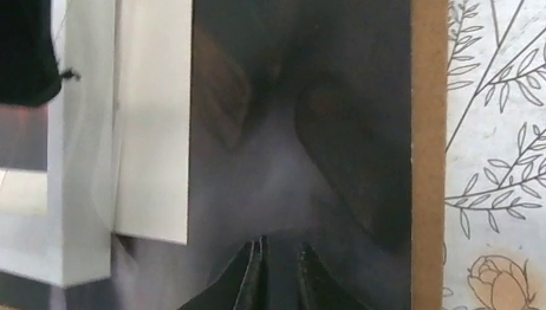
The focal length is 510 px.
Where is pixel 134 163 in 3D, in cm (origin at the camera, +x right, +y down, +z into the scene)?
(-6.2, 0.4, 23.0)

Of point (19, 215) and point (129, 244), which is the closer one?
point (129, 244)

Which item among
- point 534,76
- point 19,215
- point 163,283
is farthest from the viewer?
point 19,215

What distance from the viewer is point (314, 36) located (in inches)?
7.13

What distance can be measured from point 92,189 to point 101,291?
0.054 metres

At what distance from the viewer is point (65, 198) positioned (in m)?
0.210

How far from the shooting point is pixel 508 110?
0.485ft

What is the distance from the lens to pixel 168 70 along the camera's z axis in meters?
0.219

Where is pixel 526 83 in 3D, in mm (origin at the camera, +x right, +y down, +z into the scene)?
(73, -21, 145)

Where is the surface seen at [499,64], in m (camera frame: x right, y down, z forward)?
(0.067, -0.027, 0.149)

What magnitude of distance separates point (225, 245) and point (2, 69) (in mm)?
99

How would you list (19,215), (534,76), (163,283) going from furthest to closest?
(19,215), (163,283), (534,76)

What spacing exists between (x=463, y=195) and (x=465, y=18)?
2.13 inches

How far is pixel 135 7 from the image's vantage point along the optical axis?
9.07 inches

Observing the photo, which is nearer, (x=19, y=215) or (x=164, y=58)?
(x=164, y=58)

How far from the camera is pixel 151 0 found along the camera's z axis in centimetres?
22.5

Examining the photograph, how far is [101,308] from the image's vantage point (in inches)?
9.51

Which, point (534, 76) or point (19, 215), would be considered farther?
point (19, 215)

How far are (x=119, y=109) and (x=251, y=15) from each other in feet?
0.263

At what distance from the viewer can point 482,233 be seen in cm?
15.1

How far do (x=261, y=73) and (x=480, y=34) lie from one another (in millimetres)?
78

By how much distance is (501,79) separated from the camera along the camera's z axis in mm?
149

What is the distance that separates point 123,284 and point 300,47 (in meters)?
0.135
